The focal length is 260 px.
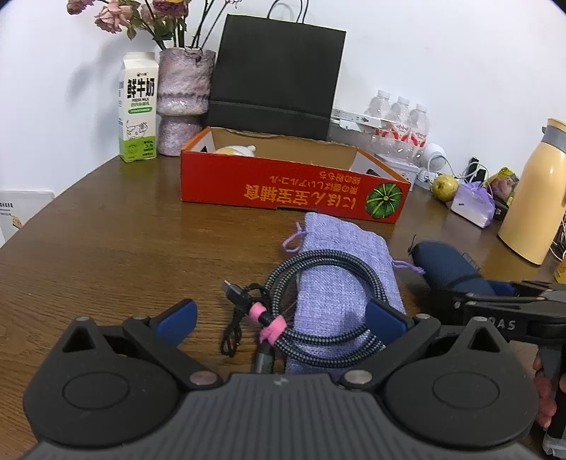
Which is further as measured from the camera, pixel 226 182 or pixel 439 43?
pixel 439 43

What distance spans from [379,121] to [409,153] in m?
0.198

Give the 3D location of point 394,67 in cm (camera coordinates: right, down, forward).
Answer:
(30.2, -45.3, 55.4)

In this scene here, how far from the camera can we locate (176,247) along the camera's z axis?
9.98 inches

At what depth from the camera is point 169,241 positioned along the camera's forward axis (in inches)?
10.26

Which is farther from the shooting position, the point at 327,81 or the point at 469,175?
the point at 469,175

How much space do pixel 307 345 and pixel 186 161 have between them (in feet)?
0.859

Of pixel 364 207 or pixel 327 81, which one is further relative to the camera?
pixel 327 81

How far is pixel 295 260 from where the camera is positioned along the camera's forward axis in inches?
7.57

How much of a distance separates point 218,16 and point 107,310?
2.133 ft

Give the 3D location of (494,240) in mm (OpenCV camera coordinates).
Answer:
(461, 9, 434)

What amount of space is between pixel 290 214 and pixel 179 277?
7.20 inches

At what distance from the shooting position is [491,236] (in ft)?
1.483

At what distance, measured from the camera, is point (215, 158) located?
1.020 feet

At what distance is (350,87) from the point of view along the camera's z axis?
1.922 feet

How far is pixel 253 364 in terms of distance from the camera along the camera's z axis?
0.491ft

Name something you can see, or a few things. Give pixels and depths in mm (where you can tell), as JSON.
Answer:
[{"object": "braided cable", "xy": [318, 269]}, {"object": "red cardboard box", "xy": [283, 184], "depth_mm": 339}]

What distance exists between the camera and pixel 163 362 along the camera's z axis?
0.064m
